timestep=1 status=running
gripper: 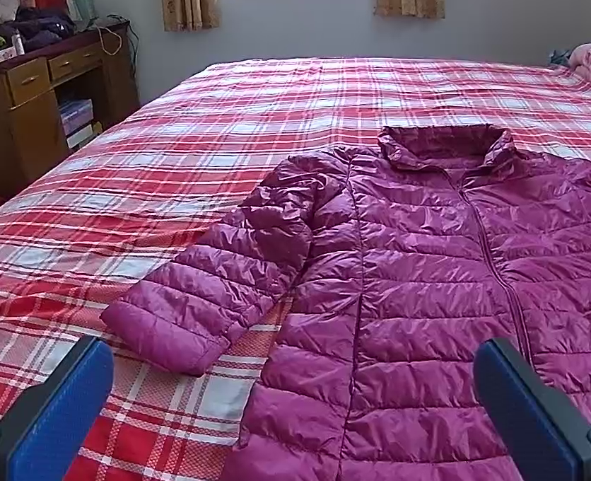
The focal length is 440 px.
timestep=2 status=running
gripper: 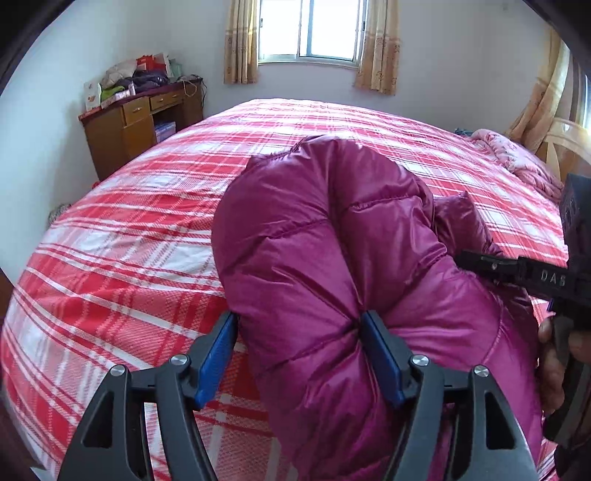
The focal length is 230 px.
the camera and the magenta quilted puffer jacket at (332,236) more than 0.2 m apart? no
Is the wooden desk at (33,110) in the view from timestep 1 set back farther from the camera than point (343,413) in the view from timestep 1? yes
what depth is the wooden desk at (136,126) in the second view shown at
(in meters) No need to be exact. 1.1
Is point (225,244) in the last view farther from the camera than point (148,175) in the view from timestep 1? no
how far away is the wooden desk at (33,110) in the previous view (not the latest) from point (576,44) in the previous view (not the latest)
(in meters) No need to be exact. 2.9
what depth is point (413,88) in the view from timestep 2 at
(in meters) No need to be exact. 1.5
